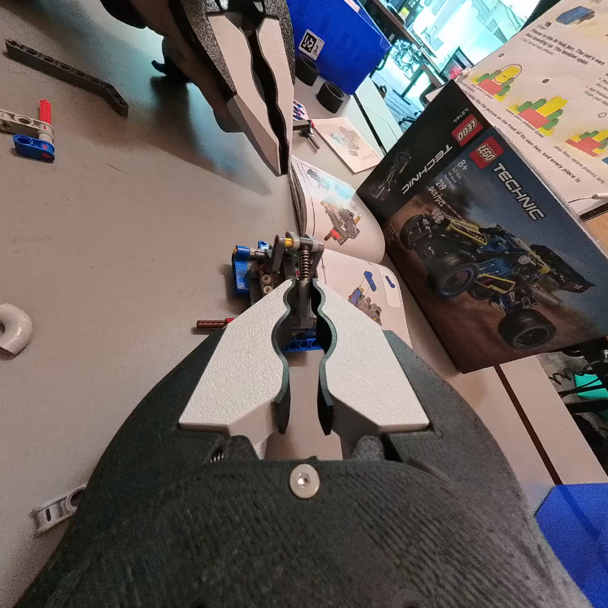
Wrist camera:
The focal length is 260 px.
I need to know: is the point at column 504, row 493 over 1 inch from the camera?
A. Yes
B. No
A
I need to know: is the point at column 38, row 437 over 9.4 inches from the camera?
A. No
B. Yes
A
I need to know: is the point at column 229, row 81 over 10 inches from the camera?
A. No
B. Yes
A
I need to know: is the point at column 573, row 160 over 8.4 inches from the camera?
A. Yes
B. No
A
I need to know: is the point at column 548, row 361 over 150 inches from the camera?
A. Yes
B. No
B
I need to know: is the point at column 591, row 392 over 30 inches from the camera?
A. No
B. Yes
B
